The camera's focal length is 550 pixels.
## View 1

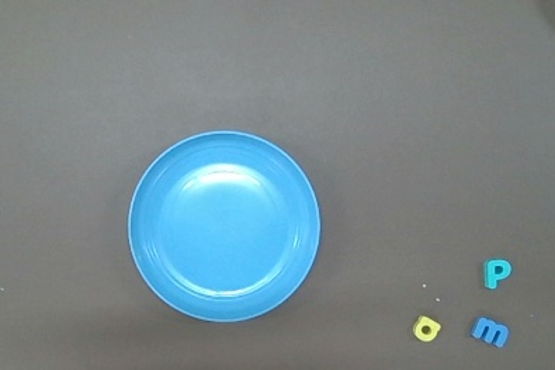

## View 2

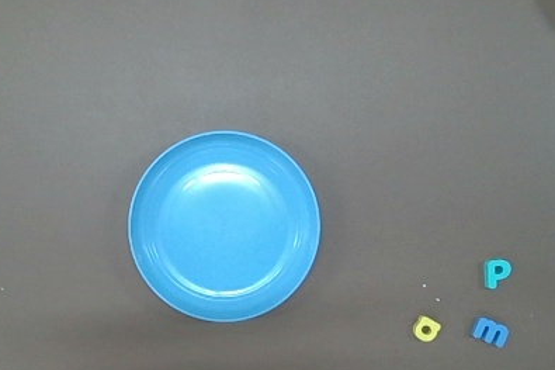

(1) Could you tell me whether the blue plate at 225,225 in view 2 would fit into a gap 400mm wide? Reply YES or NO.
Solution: YES
